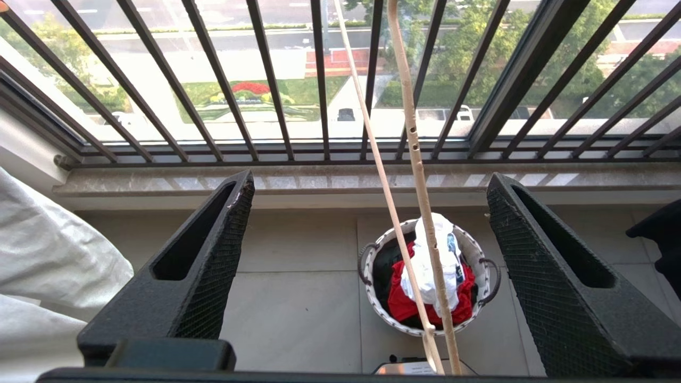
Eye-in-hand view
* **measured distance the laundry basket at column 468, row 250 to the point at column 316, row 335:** 0.65 m.
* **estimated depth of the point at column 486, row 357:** 1.28 m.
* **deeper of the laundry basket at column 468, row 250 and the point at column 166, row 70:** The laundry basket at column 468, row 250.
